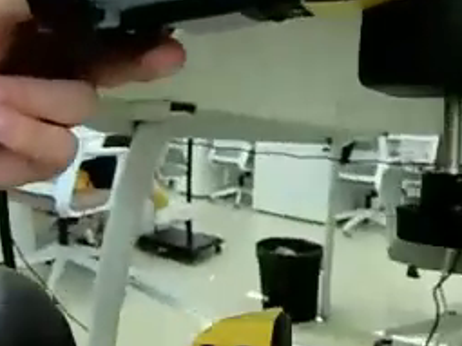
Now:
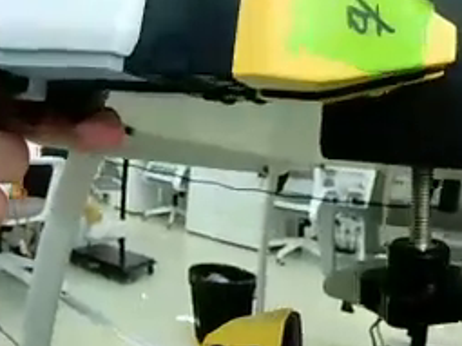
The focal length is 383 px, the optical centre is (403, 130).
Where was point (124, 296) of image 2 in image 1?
[192, 276]
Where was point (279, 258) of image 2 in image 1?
[346, 230]
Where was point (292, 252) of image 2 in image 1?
[359, 224]
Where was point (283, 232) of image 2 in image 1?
[350, 205]
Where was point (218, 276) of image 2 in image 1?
[285, 248]
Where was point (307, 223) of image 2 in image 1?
[373, 194]
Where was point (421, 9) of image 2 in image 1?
moved
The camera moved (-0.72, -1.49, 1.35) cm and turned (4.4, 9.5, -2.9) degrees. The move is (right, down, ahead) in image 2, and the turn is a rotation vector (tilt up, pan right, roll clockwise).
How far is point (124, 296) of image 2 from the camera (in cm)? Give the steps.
Match in image 1: (192, 276)
Lens distortion: too large to triangulate
Depth by eye ≈ 128.3 cm
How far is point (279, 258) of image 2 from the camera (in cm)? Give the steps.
Match in image 1: (346, 230)
Lens distortion: too large to triangulate
Depth by eye ≈ 262.8 cm
